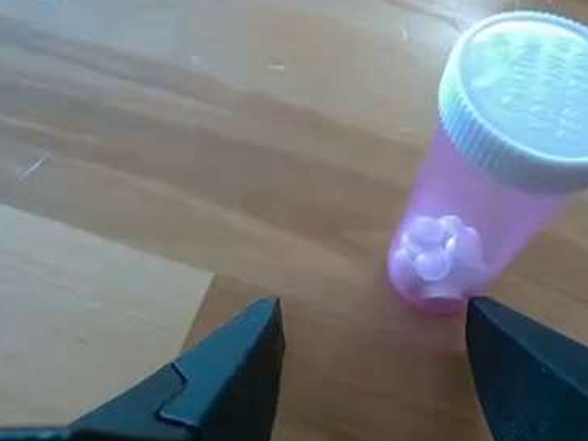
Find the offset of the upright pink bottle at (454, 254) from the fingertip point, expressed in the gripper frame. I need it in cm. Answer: From the current fingertip position, the upright pink bottle at (454, 254) is reached by moving 1.1 cm right, 1.9 cm up and 1.0 cm back.
